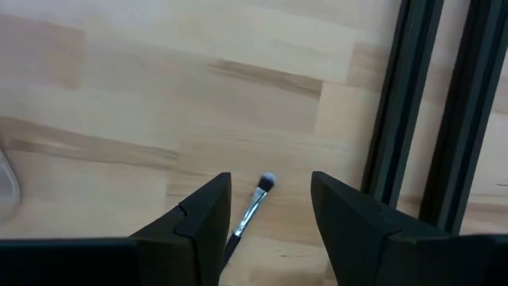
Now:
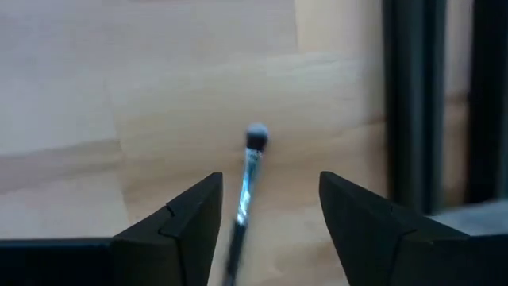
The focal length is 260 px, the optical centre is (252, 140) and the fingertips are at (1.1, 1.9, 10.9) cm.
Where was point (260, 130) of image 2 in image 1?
[270, 177]
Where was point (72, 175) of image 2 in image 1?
[134, 165]
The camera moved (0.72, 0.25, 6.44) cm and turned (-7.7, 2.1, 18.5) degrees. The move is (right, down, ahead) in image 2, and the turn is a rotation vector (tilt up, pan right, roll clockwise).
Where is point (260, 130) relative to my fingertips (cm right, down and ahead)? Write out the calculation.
Match in image 1: (270, 177)
Lens distortion: small
With the camera's turn undone = (270, 177) rotated by (7.7, -2.1, -18.5) degrees = (266, 136)
Parallax in x = 266 - 260 = 6 px, too small to triangulate
Estimated depth ≈ 14.5 cm
Right of the camera = (x - centre x) · depth / focal length = (260 - 252) · 14.5 / 260 = 0.4 cm
Down from the camera = (y - centre y) · depth / focal length = (130 - 140) · 14.5 / 260 = -0.6 cm
From the fingertips = (right, down, depth) - fingertips = (0.4, -0.6, 14.5) - (1.1, 1.9, 10.9) = (-0.7, -2.5, 3.6) cm
Would the fingertips close on that exact spot? no
